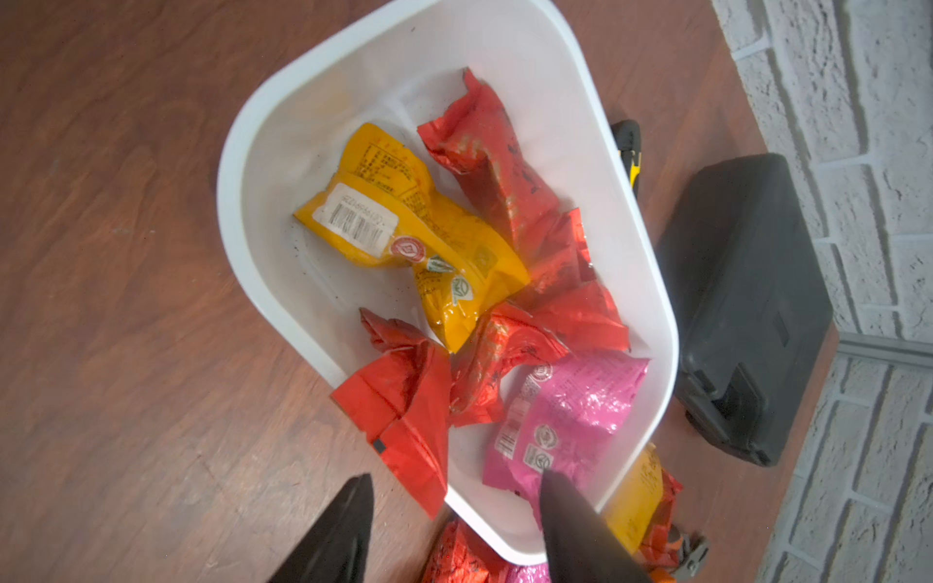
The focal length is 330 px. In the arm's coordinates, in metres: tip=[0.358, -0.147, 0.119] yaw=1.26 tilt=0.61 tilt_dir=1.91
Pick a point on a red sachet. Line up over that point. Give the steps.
Red sachet: at (405, 409)
Spot straight below the gripper: (433, 450)
Error right in the picture ≈ -0.008 m
Error up in the picture ≈ 0.014 m
Picture right, in the arm's axes = (cos(yaw), sin(yaw)) = (cos(1.26), sin(1.26)) = (0.306, 0.952)
Picture up, in the arm's axes = (-sin(yaw), cos(yaw)) = (-0.952, 0.306)
Move = error right · picture right + error up · picture up = -0.008 · (0.306, 0.952) + 0.014 · (-0.952, 0.306) = (-0.016, -0.003) m
Goal = tip + move = (0.358, -0.147) + (-0.016, -0.003) = (0.342, -0.150) m
Distance to move = √((-0.016)² + (-0.003)²) = 0.016 m
Already lined up (within 0.02 m)? 0.016 < 0.02, so yes
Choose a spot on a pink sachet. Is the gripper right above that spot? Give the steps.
Pink sachet: at (560, 420)
Spot straight below the gripper: (433, 450)
Error right in the picture ≈ 0.110 m
Error up in the picture ≈ -0.034 m (measured in the arm's xy plane; from this camera angle, the point appears above the landing spot)
Picture right, in the arm's axes = (cos(yaw), sin(yaw)) = (cos(1.26), sin(1.26)) = (0.306, 0.952)
Picture up, in the arm's axes = (-sin(yaw), cos(yaw)) = (-0.952, 0.306)
Move = error right · picture right + error up · picture up = 0.110 · (0.306, 0.952) + (-0.034) · (-0.952, 0.306) = (0.066, 0.094) m
Goal = tip + move = (0.358, -0.147) + (0.066, 0.094) = (0.424, -0.053) m
Distance to move = √(0.066² + 0.094²) = 0.115 m
Lined up (within 0.02 m)? 0.115 ≥ 0.02, so no
